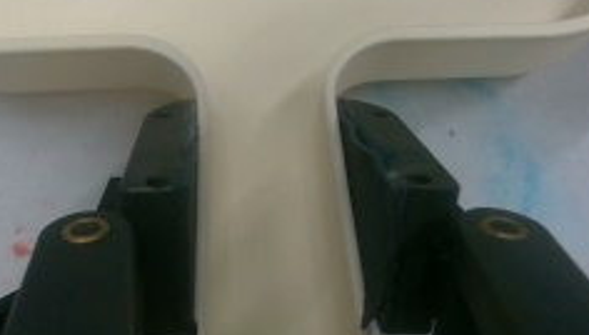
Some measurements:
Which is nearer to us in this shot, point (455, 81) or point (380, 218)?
Point (380, 218).
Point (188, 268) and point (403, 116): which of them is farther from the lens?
Point (403, 116).
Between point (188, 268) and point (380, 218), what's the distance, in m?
0.03 meters.
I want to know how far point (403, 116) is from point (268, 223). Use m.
0.05 meters.
